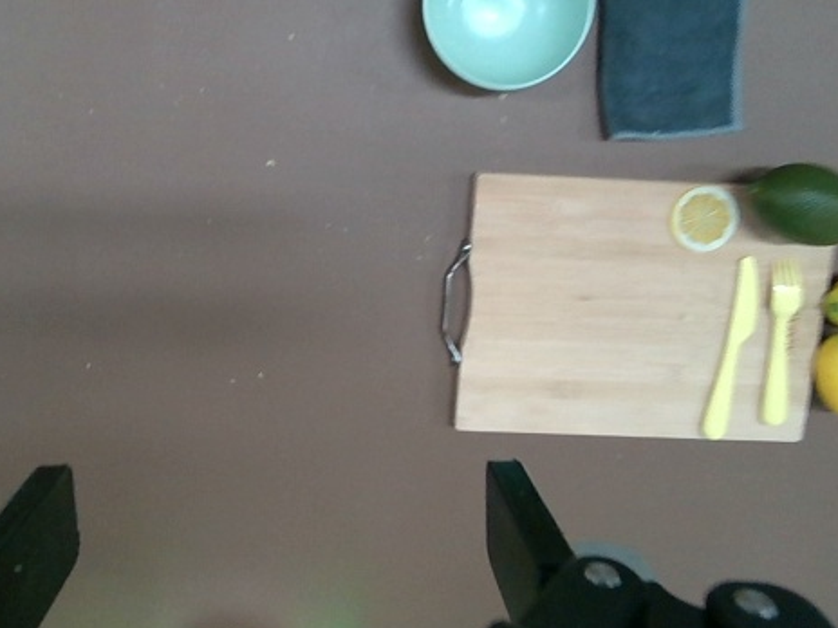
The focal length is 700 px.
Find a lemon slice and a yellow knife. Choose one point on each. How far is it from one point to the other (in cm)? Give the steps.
Lemon slice: pixel (705, 217), depth ≈ 60.6 cm
Yellow knife: pixel (744, 314), depth ≈ 62.2 cm
Offset in the image plane ≈ 9.8 cm
Depth offset = 62.2 − 60.6 = 1.6 cm
Straight-line distance = √(offset in the image plane² + depth offset²) = √(9.8² + 1.6²) = 9.9 cm
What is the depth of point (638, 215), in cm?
60.8
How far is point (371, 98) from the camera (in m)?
0.598
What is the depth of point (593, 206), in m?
0.605
